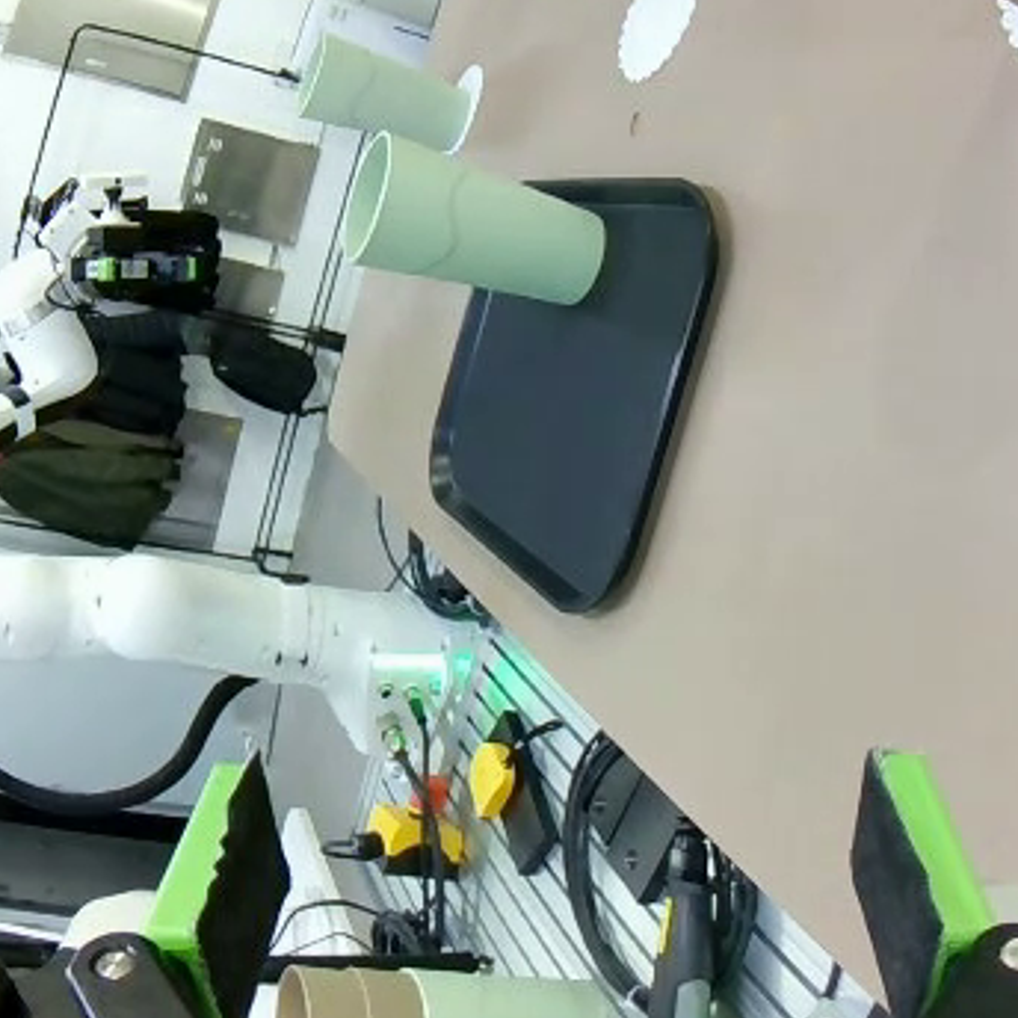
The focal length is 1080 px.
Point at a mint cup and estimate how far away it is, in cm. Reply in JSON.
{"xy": [433, 217], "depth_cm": 63.4}
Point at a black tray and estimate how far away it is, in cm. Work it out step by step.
Pixel: (557, 409)
Endpoints: (511, 570), (625, 181)
Size in pixels = √((625 − 511)² + (570 − 181)²) = 405 px
Real size ≈ 26.4 cm
Distance = focal length × real size ÷ size in pixels = 1080 × 26.4 ÷ 405 = 70.4 cm
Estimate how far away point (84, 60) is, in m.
3.85
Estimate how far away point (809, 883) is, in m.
0.43
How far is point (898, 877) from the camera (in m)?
0.12
